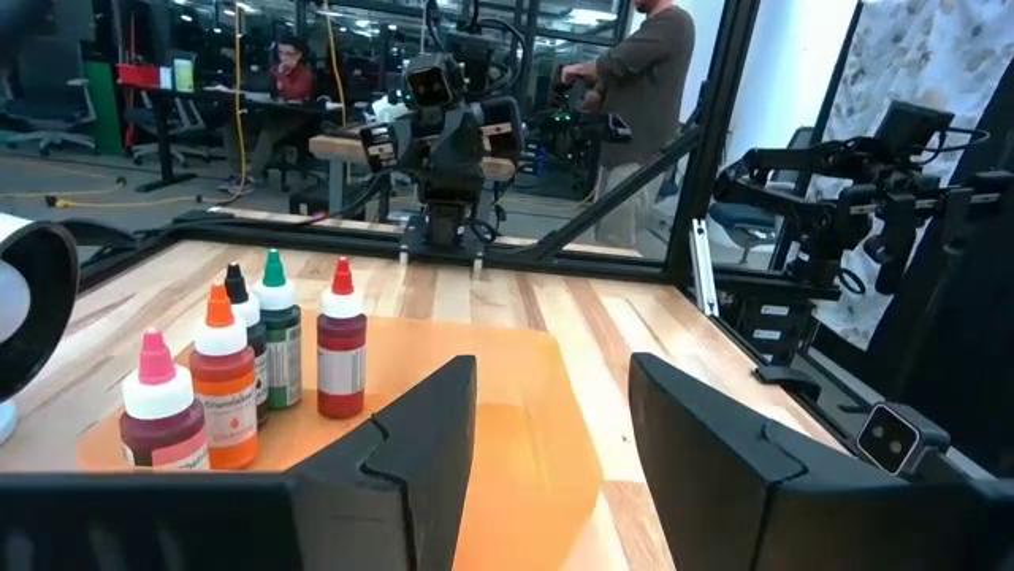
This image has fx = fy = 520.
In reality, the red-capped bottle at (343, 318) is 0.032 metres wide.
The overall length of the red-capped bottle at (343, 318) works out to 0.120 metres.
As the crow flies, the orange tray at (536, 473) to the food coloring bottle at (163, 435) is 0.226 metres.
